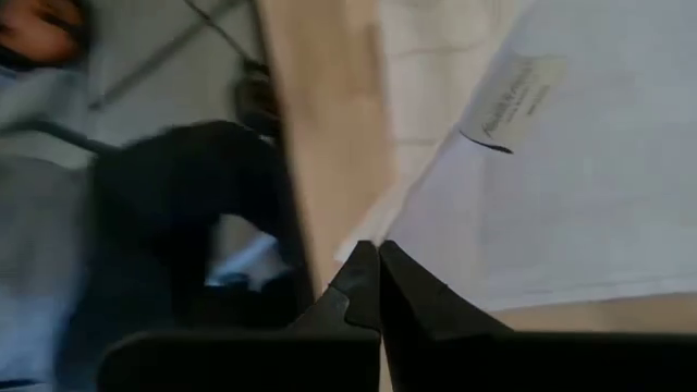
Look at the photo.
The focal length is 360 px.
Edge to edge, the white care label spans 45 millimetres.
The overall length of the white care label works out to 73 millimetres.
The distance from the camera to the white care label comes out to 256 millimetres.
